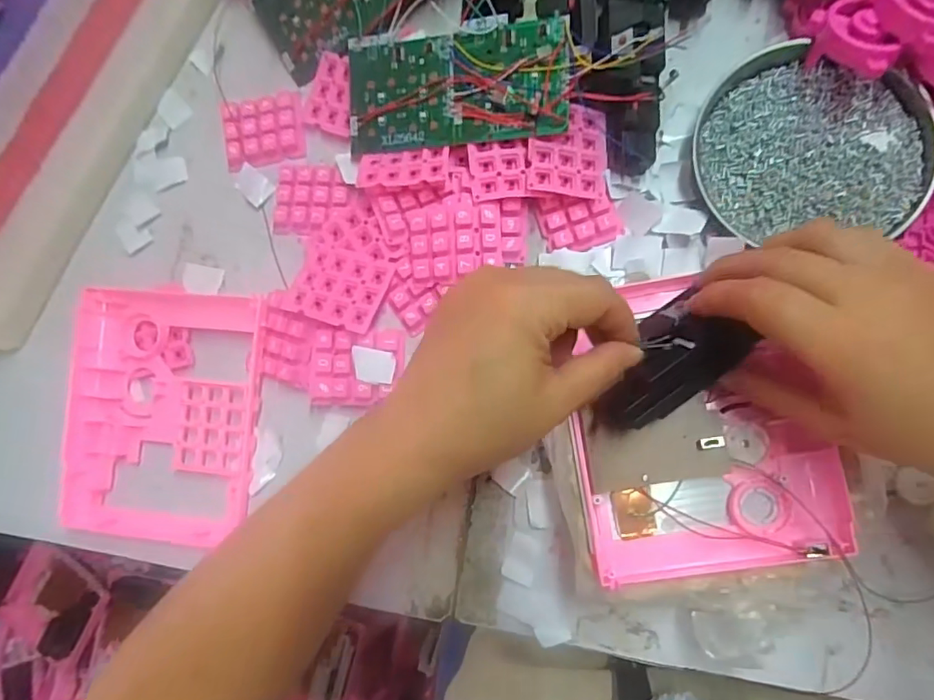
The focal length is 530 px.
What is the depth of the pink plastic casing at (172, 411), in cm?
35.8
